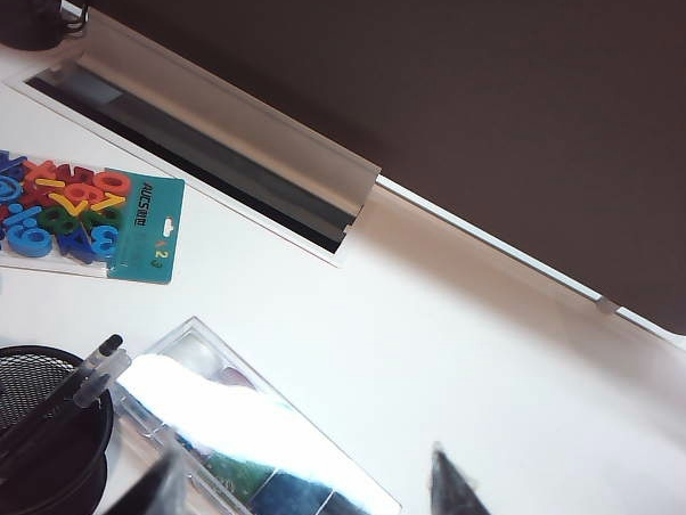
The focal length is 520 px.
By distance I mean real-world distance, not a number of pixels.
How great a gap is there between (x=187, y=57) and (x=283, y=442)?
1.479ft

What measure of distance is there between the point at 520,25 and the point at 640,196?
0.682 feet

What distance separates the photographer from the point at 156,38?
601 mm

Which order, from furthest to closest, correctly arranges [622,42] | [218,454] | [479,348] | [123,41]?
[123,41], [479,348], [622,42], [218,454]

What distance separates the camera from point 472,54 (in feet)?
1.571

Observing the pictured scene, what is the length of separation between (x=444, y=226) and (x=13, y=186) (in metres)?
0.445

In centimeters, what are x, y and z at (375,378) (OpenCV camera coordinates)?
(2.9, 10.8, 46.2)

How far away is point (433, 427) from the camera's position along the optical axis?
0.450m

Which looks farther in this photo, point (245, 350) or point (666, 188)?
point (666, 188)

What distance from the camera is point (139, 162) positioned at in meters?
0.532

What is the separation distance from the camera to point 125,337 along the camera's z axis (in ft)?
1.353

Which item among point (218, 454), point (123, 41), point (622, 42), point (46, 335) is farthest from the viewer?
point (123, 41)

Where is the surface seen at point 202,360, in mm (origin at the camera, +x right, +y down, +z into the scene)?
(-103, 75, 381)

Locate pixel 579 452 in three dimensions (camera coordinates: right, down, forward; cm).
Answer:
(22.1, 18.3, 48.3)

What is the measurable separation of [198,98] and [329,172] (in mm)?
169

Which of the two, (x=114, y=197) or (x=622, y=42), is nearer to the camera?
(x=622, y=42)

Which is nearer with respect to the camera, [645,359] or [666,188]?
[666,188]

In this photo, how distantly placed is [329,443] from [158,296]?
0.630 feet

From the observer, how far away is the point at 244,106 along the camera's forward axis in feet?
1.891

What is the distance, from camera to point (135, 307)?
43.2cm

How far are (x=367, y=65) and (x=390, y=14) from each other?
5.7cm

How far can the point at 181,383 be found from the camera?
36.7 centimetres

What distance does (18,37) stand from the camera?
1.877 feet
